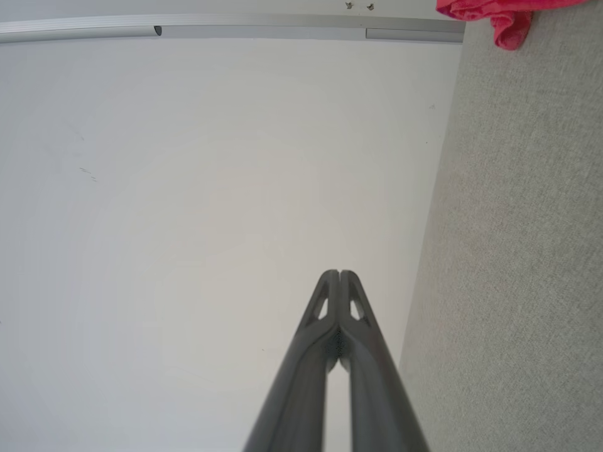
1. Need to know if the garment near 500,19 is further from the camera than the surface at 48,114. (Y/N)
N
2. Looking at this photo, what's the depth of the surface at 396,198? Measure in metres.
0.575 m
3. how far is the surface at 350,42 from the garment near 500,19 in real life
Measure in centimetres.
34.3 cm
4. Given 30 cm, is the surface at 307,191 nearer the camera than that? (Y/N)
N
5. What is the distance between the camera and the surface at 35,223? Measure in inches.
25.0 in
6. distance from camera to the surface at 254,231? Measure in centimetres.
61.4 cm
